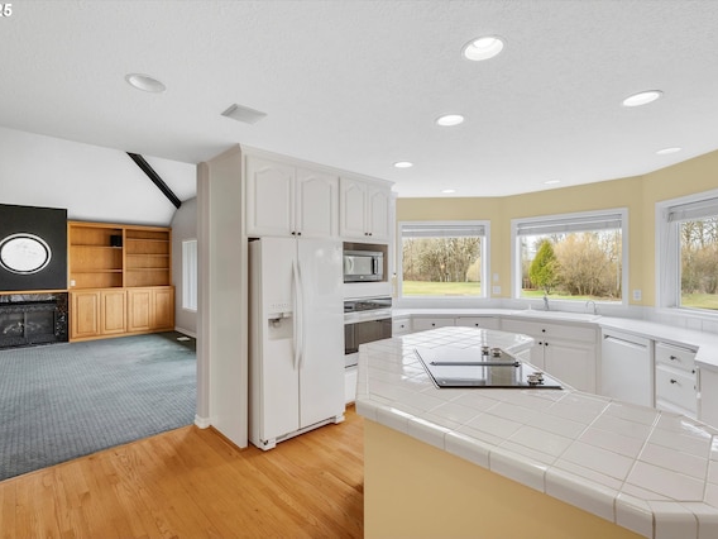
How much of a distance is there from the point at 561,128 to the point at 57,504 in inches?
156

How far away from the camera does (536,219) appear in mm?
4609

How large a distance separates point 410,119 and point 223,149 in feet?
4.95

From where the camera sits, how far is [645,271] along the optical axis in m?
3.80

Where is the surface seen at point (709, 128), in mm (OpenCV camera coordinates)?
(2370, -953, 2480)

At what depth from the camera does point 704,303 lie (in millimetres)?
3240

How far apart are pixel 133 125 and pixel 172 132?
228 millimetres

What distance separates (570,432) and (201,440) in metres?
2.82

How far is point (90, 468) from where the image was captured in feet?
8.41

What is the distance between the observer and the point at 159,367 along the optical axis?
16.7 ft

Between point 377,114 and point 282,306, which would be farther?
point 282,306

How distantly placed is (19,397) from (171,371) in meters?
1.50

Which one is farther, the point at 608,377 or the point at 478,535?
the point at 608,377

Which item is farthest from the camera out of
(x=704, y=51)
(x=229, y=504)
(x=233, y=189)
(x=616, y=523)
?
(x=233, y=189)

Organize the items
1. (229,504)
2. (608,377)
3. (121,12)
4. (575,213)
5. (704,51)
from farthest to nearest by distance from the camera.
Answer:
(575,213) → (608,377) → (229,504) → (704,51) → (121,12)

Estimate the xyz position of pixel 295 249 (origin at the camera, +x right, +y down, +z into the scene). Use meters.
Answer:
(-0.52, -0.16, 2.97)

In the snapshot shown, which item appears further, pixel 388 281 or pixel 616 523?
pixel 388 281

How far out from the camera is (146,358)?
556cm

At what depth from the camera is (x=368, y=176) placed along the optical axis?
3738mm

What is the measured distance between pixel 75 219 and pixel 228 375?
236 inches

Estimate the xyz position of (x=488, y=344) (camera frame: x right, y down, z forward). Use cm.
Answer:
(79, 46, 224)

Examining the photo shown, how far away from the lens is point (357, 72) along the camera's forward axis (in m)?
1.74

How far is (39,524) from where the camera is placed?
2024 millimetres
